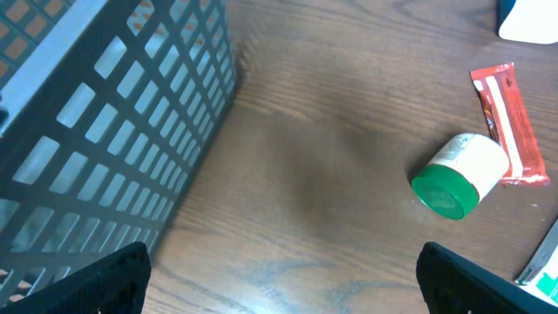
[request] Checking: how far is the surface at (505, 69) from my camera right now? Answer in centimeters. Format: JSON
[reply] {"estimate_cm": 39.7}
[request] Please identify which of the surface at (99, 164) and the surface at (173, 98) is nearest the camera. Format: JSON
[reply] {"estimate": "surface at (99, 164)"}
[request] Could you estimate how much farther the surface at (119, 129) is from the camera than the surface at (83, 17)? Answer in centimeters. Format: JSON
[reply] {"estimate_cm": 6.6}
